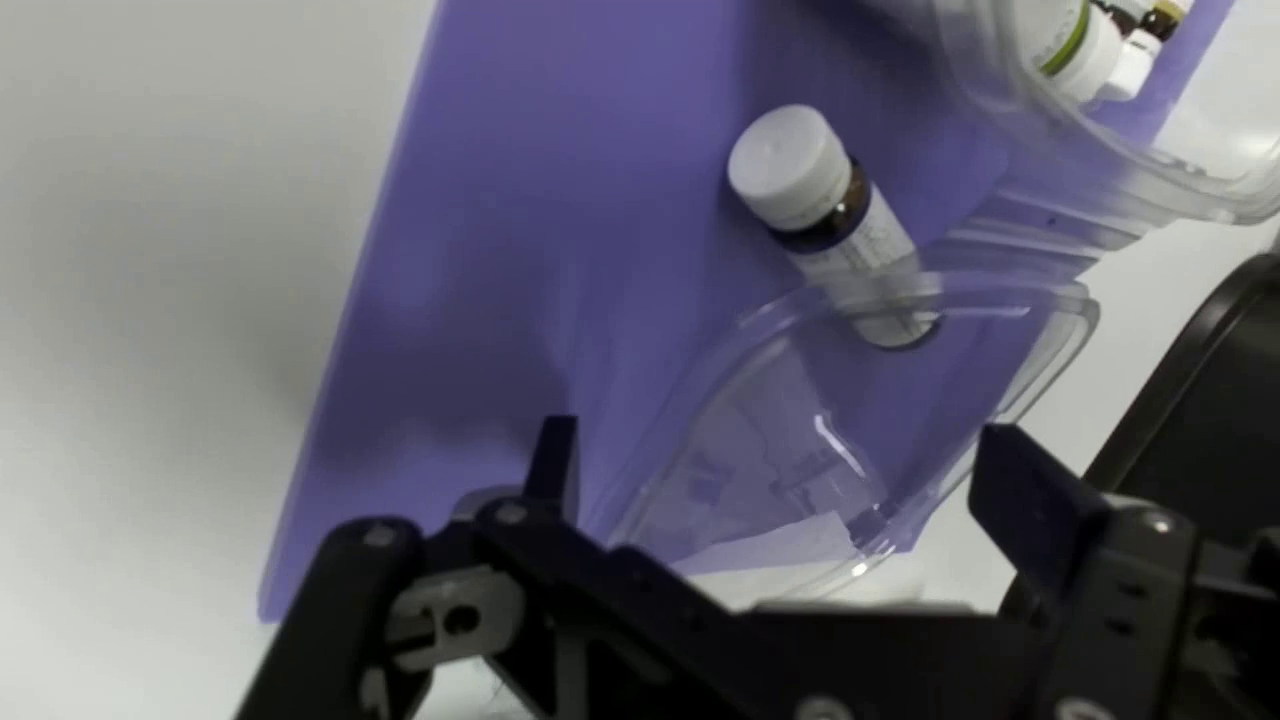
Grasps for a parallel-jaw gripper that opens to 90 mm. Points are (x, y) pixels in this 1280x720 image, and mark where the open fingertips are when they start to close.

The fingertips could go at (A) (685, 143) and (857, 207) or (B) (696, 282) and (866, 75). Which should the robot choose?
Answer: B

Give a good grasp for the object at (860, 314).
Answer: [[781, 319], [892, 174]]

